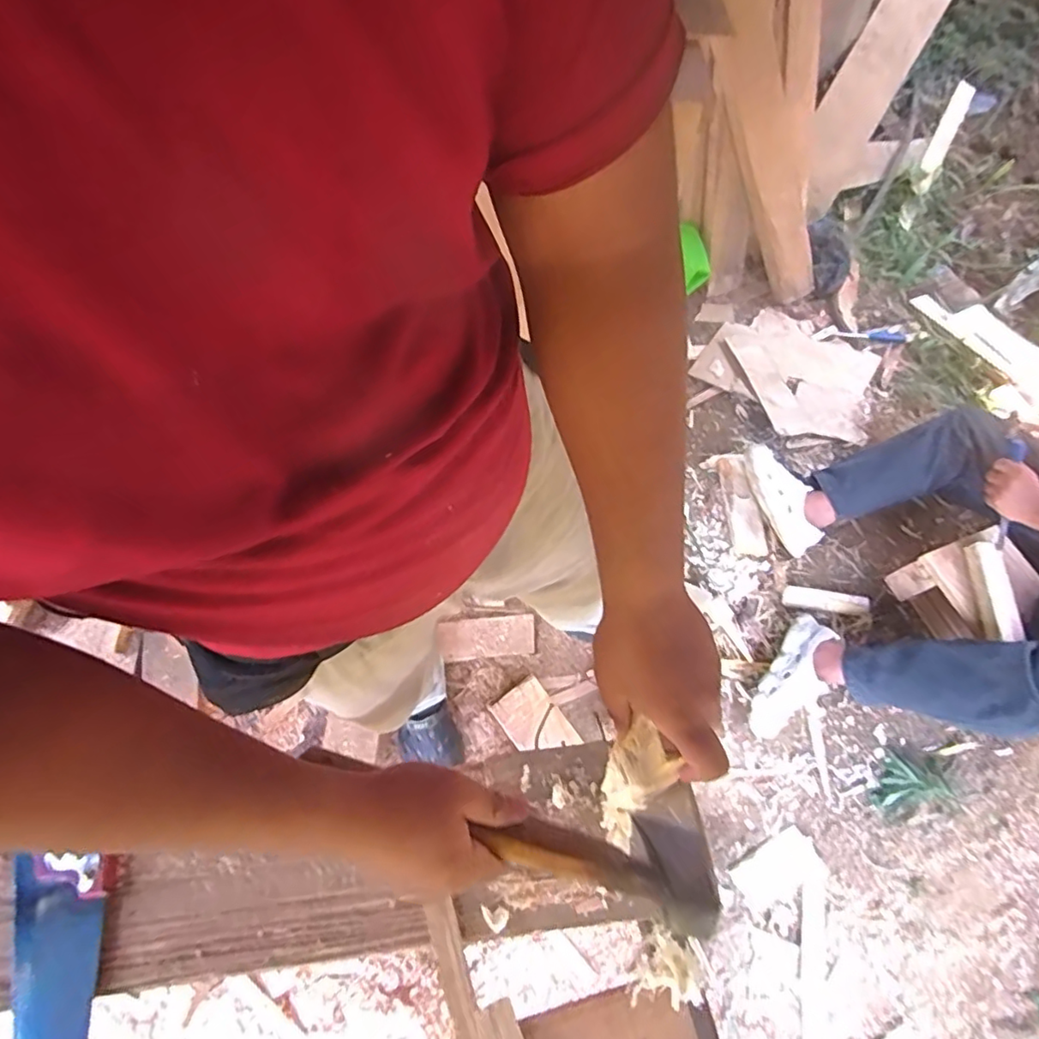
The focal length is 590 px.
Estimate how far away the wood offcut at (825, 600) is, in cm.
136.1
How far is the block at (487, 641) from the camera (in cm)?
132.6
